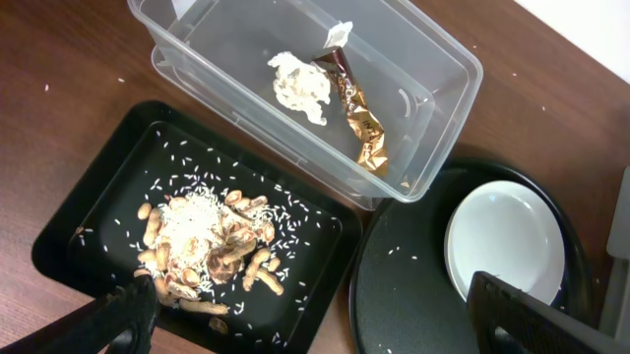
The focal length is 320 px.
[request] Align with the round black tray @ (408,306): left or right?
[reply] right
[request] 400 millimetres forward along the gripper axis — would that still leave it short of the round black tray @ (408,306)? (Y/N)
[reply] N
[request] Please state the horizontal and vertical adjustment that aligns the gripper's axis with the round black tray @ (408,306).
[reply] right: 115 millimetres; down: 246 millimetres
